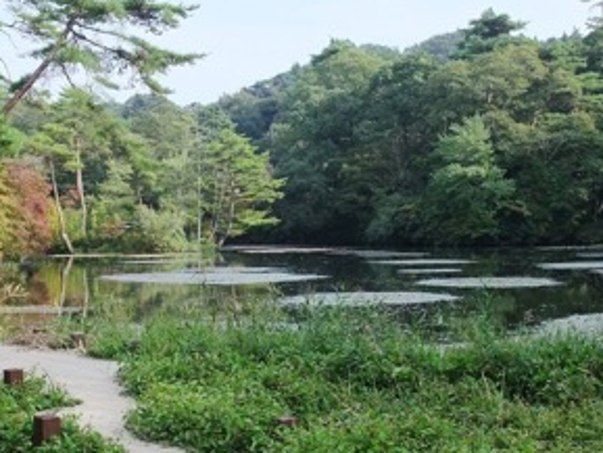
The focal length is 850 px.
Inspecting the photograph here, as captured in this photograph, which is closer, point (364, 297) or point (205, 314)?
point (205, 314)

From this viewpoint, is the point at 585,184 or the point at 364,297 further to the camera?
the point at 585,184

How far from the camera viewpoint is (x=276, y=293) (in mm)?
9966

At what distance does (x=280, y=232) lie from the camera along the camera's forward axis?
1339 inches

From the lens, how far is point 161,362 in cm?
458

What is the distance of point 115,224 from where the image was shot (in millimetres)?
27179

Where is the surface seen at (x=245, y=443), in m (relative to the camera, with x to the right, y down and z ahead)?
(-0.21, 0.81, 3.13)

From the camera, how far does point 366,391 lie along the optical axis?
158 inches

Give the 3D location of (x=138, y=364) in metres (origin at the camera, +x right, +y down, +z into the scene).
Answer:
(-0.91, 0.77, 4.65)

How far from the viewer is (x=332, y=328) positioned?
5074mm

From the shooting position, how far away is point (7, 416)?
3.14 metres

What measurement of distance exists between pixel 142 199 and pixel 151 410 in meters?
26.6

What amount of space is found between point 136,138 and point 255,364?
1619 centimetres

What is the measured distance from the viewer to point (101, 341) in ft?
18.1

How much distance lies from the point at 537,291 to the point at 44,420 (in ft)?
28.4

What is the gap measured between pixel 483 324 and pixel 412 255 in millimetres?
16590

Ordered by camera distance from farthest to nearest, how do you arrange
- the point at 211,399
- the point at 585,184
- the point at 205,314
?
the point at 585,184 > the point at 205,314 > the point at 211,399

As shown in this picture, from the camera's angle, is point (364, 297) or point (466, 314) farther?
point (364, 297)

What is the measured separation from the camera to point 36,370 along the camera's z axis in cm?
461

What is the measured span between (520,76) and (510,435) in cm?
2265

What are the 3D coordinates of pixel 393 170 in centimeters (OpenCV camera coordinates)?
(296, -180, 2860)

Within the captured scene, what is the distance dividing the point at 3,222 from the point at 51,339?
13785mm

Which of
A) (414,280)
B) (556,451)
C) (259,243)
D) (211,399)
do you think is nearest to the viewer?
(556,451)
